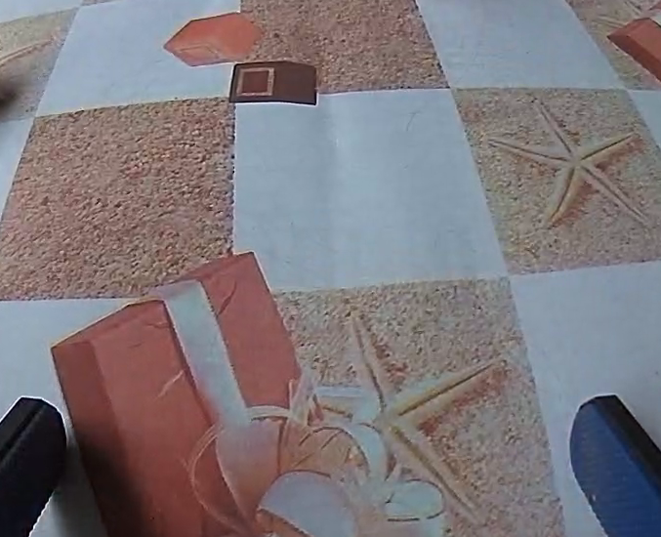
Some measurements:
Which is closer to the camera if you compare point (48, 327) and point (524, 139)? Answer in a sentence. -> When point (48, 327) and point (524, 139) are compared by distance to the camera, the closer is point (48, 327).
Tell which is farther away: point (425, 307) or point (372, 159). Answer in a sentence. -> Out of point (425, 307) and point (372, 159), the one further from the camera is point (372, 159).
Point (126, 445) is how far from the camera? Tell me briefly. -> The camera sees point (126, 445) at a depth of 112 mm.
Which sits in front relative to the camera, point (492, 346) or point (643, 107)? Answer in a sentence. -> Comparing point (492, 346) with point (643, 107), the nearer to the camera is point (492, 346).
